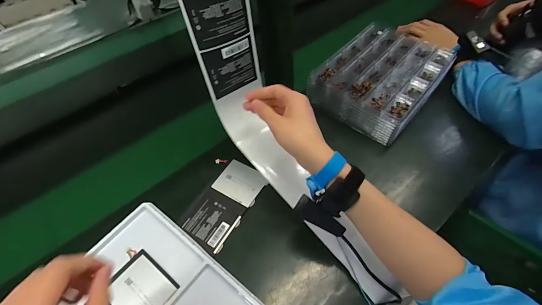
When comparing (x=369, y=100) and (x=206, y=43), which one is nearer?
(x=206, y=43)

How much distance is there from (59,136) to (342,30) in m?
0.81

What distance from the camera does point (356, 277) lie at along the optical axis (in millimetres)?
405

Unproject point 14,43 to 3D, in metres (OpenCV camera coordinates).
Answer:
(-0.891, -0.380, 0.986)

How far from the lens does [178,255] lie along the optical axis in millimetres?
445

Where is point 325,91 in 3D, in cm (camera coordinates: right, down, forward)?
(11.2, -12.6, 58.5)

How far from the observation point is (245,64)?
431mm

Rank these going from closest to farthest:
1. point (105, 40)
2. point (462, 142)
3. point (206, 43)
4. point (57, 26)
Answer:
1. point (206, 43)
2. point (462, 142)
3. point (105, 40)
4. point (57, 26)

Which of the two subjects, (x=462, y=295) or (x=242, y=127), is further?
(x=242, y=127)

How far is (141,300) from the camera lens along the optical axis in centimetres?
40.6

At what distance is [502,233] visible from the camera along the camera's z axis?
632 mm

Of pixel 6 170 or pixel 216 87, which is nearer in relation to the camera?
pixel 216 87

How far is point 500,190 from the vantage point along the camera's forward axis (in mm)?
642

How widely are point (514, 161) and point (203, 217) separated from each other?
663 millimetres

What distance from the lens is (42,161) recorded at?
2.208 feet

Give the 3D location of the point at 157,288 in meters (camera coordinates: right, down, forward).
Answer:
(-0.167, 0.199, 0.416)

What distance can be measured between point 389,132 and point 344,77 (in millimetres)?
152

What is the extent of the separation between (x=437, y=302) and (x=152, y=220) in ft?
1.38

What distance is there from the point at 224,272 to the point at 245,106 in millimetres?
253

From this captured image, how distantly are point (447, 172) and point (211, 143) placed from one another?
531 millimetres

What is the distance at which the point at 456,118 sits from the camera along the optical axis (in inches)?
24.48

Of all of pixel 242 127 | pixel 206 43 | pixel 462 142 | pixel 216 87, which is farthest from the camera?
pixel 462 142

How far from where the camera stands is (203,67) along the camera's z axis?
1.324 feet
